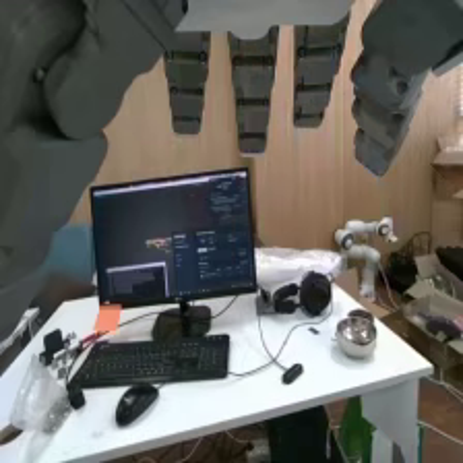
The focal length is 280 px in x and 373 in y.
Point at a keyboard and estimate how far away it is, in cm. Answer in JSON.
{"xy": [156, 360], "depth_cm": 81.2}
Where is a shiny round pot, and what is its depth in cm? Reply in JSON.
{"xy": [356, 333], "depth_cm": 78.6}
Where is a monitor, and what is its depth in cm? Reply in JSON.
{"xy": [174, 242], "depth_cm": 95.3}
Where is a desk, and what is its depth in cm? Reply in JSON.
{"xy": [309, 366], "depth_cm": 76.1}
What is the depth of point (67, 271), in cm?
242.6
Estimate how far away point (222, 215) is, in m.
0.96
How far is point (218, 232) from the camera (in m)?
0.96
